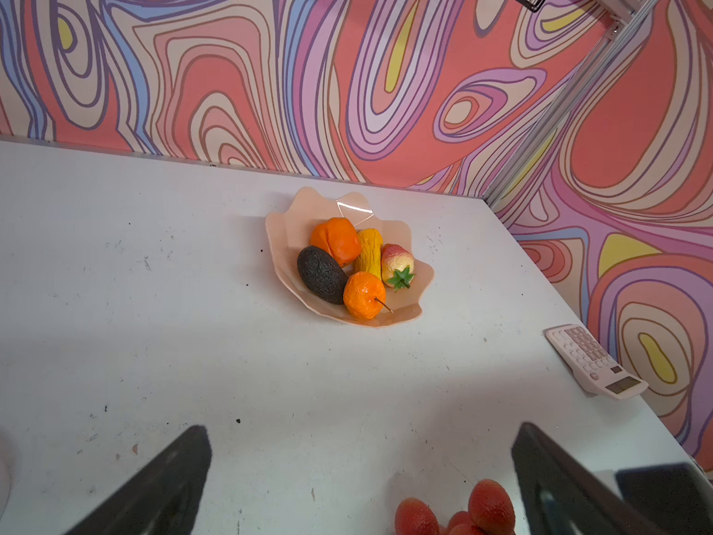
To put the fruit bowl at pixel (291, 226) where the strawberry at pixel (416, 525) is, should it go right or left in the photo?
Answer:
right
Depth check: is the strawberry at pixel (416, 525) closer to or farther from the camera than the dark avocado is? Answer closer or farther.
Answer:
closer
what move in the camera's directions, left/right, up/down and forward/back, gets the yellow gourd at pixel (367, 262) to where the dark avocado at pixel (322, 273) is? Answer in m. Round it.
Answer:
left: 0.06, down: 0.02, back: 0.06
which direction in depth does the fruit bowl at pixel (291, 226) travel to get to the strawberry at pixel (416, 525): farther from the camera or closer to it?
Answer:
closer
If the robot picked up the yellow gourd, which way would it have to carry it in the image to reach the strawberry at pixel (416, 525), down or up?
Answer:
down
